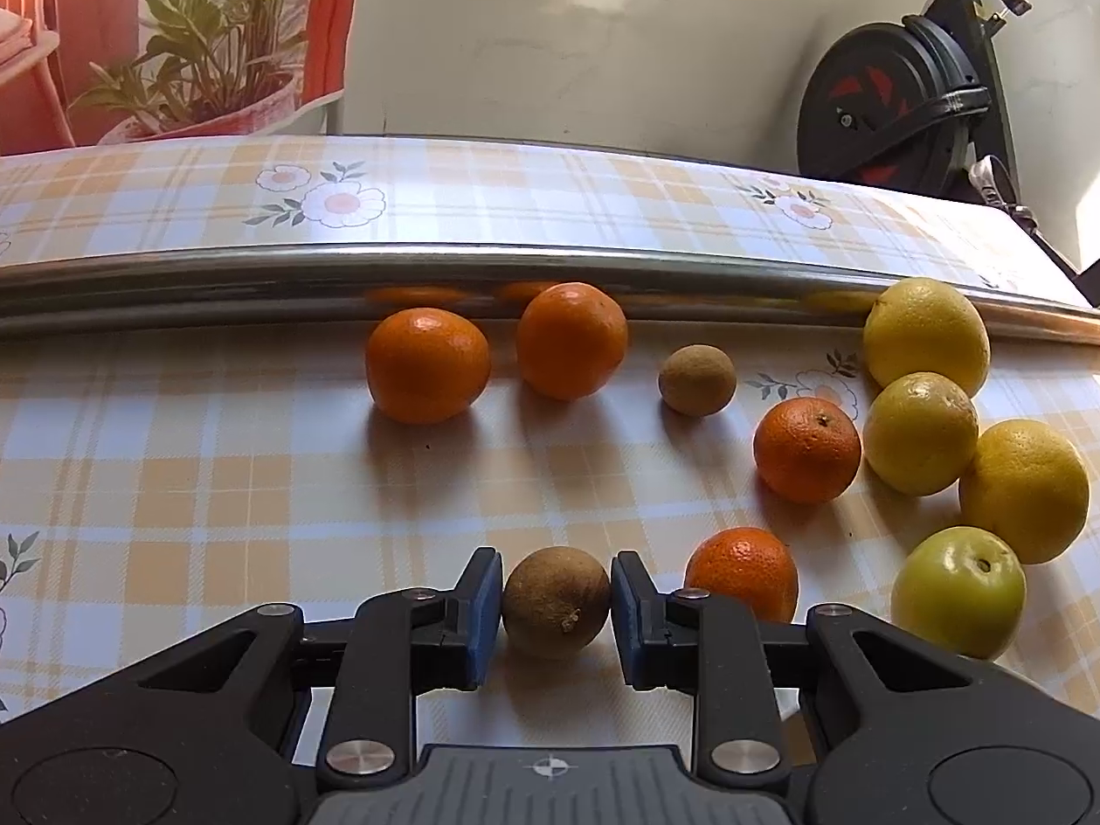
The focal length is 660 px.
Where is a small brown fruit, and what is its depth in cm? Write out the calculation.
Pixel: (556, 593)
Endpoints: (547, 658), (564, 546)
Span in pixels = √((564 − 547)² + (658 − 546)²) = 113 px
Actual span ≈ 2.6 cm
Distance from the camera = focal length × actual span / span in pixels = 660 × 2.6 / 113 = 15.2 cm
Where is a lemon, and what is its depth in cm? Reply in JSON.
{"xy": [1023, 488], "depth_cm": 19.2}
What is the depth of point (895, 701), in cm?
6.5
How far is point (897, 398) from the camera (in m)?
0.219
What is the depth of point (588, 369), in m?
0.210
